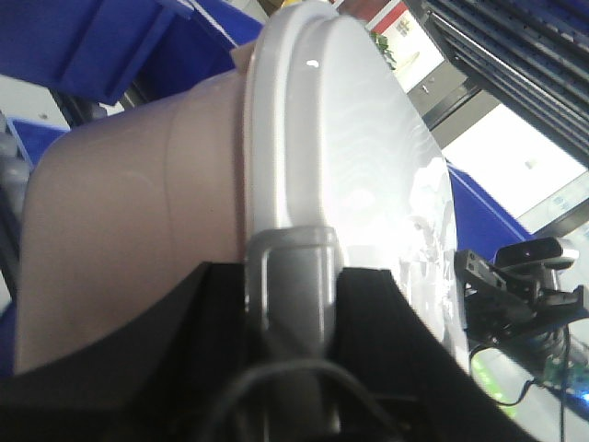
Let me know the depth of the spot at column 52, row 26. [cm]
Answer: 49.1 centimeters.
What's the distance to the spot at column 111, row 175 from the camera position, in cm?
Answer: 15.8 centimeters.
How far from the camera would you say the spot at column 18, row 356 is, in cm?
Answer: 17.0 centimeters.
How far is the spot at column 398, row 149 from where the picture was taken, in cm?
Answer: 20.0 centimeters.
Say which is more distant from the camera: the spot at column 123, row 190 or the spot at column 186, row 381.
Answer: The spot at column 123, row 190.
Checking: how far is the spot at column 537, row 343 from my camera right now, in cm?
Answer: 39.1 centimeters.
